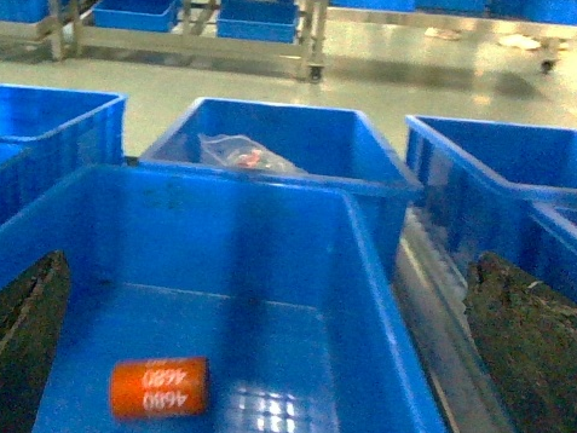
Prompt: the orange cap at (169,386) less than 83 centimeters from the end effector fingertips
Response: Yes.

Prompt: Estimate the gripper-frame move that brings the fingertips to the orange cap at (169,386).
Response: Left by 5.5 centimeters, then down by 30.9 centimeters, then forward by 18.6 centimeters.

